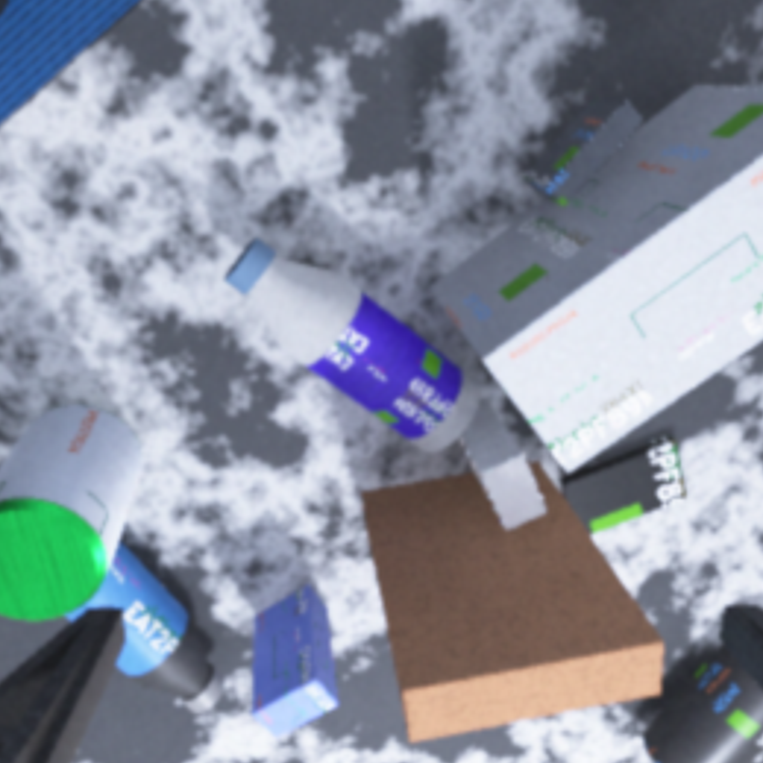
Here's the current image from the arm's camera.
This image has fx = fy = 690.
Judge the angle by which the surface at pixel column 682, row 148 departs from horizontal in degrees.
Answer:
about 90°
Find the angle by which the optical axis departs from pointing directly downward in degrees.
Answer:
about 26°
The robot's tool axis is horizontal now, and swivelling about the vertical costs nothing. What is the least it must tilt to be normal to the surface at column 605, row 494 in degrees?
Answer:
about 90°
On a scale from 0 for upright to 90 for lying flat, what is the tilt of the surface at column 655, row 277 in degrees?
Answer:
about 90°
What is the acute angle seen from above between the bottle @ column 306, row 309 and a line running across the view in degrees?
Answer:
about 41°
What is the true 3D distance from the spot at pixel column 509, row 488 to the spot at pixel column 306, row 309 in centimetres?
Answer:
about 16 centimeters
